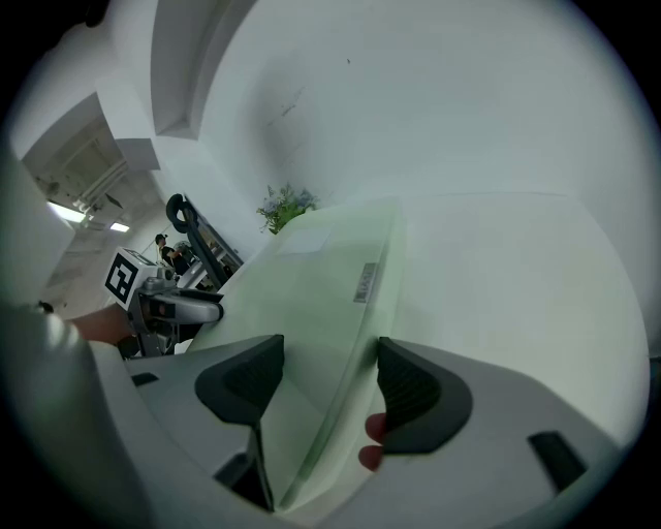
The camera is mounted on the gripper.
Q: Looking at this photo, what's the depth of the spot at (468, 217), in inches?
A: 7.5 in from the camera.
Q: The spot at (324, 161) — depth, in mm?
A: The depth is 331 mm.
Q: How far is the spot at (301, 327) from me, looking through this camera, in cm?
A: About 10.4 cm from the camera.
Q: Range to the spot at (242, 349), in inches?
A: Its depth is about 2.6 in.
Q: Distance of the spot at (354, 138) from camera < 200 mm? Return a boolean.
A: false
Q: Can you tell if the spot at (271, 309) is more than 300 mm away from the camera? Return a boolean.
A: false
